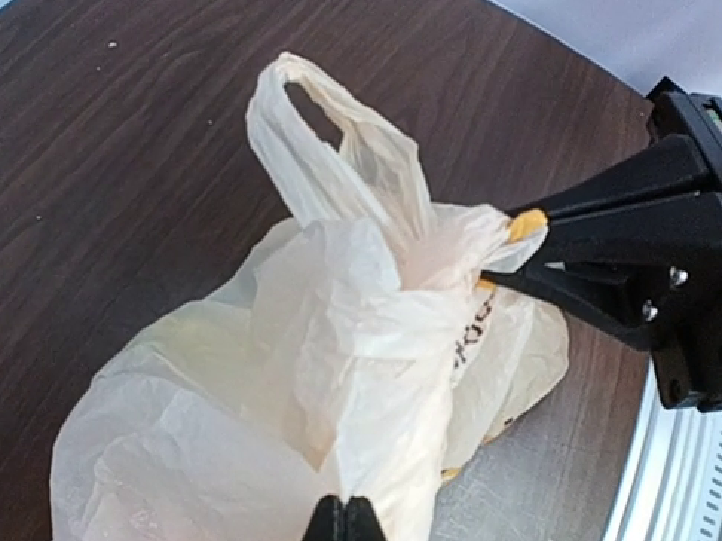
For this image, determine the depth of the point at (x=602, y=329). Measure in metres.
0.160

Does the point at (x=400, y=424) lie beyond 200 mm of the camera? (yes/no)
no

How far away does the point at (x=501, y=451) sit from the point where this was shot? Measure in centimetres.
30.9

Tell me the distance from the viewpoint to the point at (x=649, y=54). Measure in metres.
0.535

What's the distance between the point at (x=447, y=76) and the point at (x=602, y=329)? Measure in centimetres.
34.9

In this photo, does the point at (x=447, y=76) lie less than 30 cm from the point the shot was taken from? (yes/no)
no

